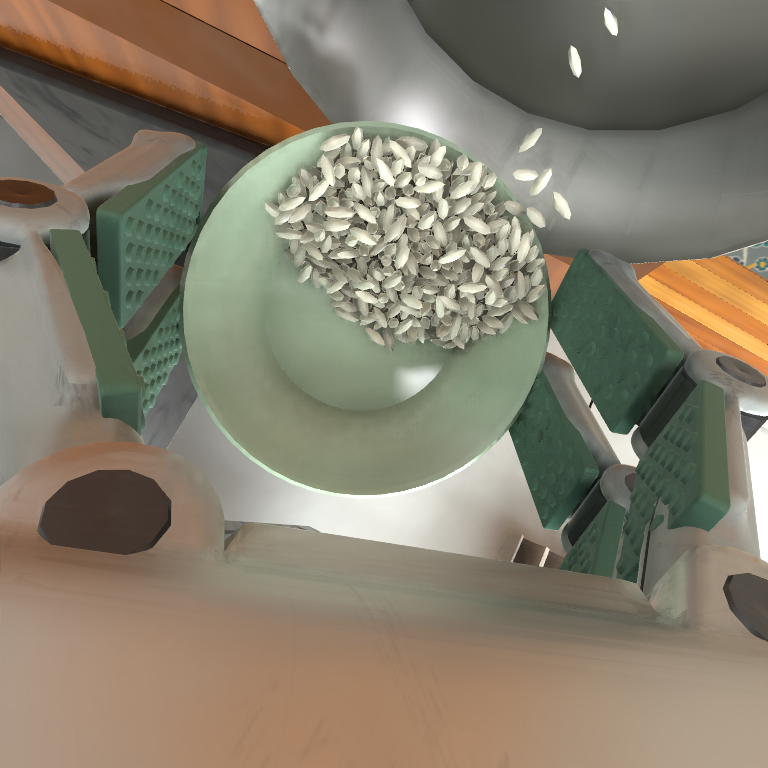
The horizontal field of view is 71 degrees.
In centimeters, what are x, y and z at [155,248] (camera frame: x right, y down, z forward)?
(-4.1, -2.4, 9.6)

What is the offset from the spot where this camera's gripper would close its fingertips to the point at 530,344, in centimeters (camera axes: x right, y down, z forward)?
(3.9, 0.7, 1.0)

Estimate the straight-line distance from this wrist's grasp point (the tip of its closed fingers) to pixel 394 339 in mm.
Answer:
26

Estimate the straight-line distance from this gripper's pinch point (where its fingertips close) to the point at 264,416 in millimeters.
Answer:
40

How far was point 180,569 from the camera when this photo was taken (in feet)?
0.116

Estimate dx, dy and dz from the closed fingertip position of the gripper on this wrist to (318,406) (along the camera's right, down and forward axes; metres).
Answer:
(-0.017, 0.023, 0.024)

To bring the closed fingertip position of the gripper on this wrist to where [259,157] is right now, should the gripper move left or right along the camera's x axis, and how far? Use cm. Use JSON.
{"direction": "left", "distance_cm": 2.6}

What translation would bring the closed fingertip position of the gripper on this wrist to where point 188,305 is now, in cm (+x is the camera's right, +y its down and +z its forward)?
(-4.3, -0.1, -0.6)

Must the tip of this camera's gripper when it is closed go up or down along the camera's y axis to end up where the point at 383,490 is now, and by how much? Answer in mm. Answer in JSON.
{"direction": "down", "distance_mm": 44}

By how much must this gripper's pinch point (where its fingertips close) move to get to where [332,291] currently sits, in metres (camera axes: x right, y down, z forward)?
(-0.012, -0.008, 0.013)

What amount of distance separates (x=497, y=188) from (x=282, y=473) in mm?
86

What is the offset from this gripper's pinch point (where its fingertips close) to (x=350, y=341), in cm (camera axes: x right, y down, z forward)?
(-0.8, 0.5, 2.4)

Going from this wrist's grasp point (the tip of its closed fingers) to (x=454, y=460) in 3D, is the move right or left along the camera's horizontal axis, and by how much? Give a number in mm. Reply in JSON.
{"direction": "right", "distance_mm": 20}

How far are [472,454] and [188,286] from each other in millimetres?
80

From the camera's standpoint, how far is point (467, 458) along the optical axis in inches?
5.49

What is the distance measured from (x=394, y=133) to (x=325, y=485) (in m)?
0.085

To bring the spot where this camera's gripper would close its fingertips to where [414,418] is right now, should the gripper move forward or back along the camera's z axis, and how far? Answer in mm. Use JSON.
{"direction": "forward", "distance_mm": 24}

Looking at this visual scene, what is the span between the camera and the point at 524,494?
124.8cm

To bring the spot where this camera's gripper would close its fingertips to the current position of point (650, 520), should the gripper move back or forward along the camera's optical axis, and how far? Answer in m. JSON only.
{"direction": "back", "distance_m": 0.056}

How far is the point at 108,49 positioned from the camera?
0.259 meters
